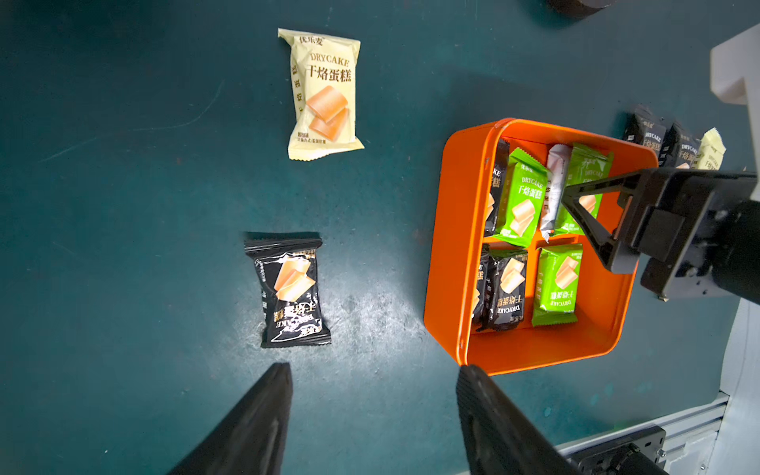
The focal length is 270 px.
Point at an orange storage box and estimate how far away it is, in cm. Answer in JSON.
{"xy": [523, 348], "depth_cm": 24.6}
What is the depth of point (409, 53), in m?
0.204
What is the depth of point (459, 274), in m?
0.200
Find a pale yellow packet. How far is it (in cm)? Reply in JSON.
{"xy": [323, 56], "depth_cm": 17.1}
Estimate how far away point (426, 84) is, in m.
0.212
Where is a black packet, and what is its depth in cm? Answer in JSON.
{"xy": [297, 325], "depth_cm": 19.8}
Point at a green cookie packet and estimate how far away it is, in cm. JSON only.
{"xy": [555, 297], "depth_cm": 27.5}
